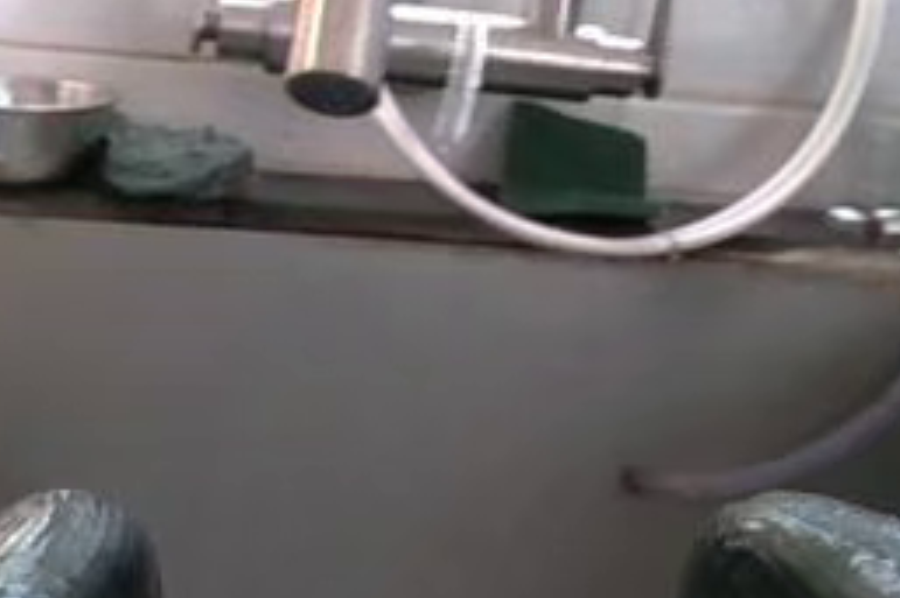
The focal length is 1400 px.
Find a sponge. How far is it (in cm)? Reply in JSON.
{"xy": [576, 166], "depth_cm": 59.0}
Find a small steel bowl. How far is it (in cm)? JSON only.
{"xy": [15, 131], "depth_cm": 53.1}
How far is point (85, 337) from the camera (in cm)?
55.7
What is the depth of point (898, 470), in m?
0.613
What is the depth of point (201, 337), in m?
0.562
